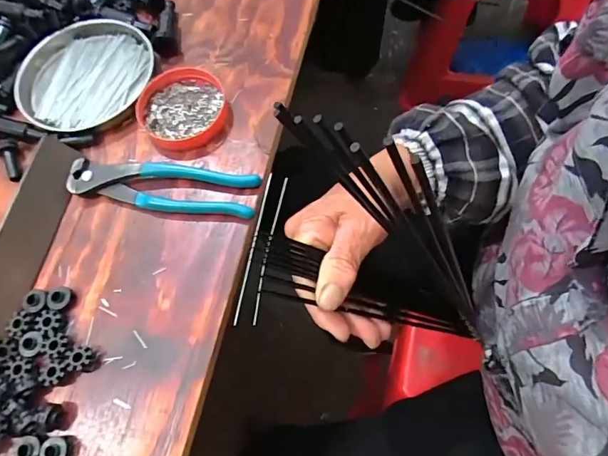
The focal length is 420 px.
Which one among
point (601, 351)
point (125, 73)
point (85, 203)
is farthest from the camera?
point (125, 73)

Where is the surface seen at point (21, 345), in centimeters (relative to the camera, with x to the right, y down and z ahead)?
(-21.3, 8.8, 31.1)

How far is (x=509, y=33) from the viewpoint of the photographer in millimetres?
1317

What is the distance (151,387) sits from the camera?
11.93 inches

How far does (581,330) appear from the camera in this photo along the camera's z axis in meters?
0.228

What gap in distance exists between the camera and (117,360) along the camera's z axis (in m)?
0.312

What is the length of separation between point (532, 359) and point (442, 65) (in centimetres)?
98.9

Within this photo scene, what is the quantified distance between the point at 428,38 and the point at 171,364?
1164 mm

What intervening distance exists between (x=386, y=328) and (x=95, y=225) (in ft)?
0.846

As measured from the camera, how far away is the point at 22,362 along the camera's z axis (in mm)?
306

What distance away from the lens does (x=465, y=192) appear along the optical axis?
0.330 meters

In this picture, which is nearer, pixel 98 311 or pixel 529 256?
pixel 529 256

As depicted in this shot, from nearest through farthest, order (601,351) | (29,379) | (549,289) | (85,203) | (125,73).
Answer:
(601,351), (549,289), (29,379), (85,203), (125,73)

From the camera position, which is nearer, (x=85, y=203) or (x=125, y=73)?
(x=85, y=203)

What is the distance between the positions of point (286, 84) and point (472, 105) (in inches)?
6.47

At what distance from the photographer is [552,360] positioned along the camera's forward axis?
0.236m

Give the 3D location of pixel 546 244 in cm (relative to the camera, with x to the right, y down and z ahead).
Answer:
(13.9, 1.0, 24.6)

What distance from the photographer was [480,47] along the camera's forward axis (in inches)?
51.96

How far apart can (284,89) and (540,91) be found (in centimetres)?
21.4

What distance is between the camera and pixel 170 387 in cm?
30.3

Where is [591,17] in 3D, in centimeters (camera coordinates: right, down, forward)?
(16.8, -12.3, 25.1)

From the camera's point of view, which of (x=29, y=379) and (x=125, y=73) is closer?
(x=29, y=379)

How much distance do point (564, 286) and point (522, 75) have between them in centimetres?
18.9
